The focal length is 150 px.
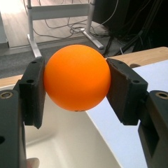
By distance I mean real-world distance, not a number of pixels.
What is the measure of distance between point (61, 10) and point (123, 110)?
6.257ft

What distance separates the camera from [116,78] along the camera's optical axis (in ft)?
0.32

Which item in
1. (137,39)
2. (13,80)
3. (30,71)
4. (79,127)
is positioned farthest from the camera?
(137,39)

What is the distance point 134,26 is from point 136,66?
1.41 m

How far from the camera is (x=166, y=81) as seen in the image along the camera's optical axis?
1.665ft

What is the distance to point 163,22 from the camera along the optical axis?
152.4cm

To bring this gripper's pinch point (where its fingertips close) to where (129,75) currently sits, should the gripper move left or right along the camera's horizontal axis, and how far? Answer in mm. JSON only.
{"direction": "right", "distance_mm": 34}

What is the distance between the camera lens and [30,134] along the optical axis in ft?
0.91

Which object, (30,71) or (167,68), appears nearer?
(30,71)

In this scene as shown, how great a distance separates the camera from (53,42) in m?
1.93

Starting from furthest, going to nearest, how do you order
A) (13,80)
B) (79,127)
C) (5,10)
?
(5,10) → (13,80) → (79,127)

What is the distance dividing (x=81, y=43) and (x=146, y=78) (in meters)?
1.59

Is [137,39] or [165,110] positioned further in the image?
[137,39]

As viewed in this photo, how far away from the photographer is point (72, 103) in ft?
0.32

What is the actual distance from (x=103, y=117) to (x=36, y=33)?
1.94 metres

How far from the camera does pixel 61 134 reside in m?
0.29

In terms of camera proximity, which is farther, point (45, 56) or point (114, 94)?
point (45, 56)

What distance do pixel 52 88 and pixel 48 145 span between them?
231 mm

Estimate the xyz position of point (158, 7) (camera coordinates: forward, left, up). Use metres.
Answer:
(1.446, -0.663, 0.689)

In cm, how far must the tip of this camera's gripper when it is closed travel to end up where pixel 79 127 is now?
12.4

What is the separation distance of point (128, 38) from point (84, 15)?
63.4 centimetres

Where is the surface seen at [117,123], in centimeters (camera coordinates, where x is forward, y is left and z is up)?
(35.9, -7.5, -9.1)

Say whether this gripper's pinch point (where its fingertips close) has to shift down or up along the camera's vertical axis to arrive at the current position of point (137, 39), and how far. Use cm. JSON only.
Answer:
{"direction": "up", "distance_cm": 45.6}

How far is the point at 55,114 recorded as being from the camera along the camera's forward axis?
26.8 centimetres

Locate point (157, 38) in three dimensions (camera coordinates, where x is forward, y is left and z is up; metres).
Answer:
(1.622, -0.729, 0.455)

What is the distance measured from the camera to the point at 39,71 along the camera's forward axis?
91 millimetres

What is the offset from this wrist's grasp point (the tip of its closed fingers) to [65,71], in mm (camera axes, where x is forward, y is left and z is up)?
(-14, 3, 3)
